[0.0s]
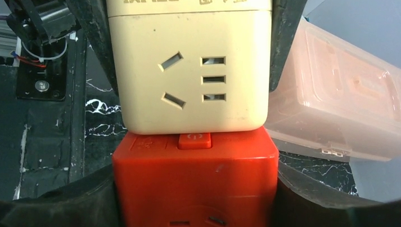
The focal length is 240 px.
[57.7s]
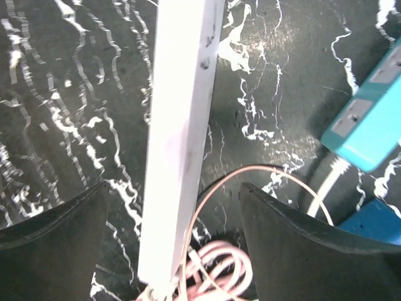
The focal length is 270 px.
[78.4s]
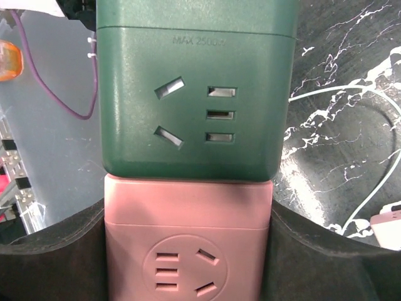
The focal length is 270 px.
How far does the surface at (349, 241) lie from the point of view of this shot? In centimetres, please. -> 7.2 cm
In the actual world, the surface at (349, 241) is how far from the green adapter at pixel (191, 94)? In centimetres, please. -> 5.8 cm
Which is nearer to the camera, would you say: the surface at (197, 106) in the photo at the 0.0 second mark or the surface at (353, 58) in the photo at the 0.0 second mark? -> the surface at (197, 106) in the photo at the 0.0 second mark
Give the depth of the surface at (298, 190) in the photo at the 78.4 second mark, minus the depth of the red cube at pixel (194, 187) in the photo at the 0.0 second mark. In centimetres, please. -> 27.6 cm
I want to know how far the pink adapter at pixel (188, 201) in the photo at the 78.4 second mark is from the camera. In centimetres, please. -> 8.8 cm
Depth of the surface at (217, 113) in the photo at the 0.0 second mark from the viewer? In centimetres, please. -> 8.7 cm
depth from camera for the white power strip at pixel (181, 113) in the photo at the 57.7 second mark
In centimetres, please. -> 18.7 cm
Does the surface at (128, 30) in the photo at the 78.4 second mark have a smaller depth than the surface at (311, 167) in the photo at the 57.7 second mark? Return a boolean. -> true
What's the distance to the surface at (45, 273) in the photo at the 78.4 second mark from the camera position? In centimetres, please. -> 5.6 cm
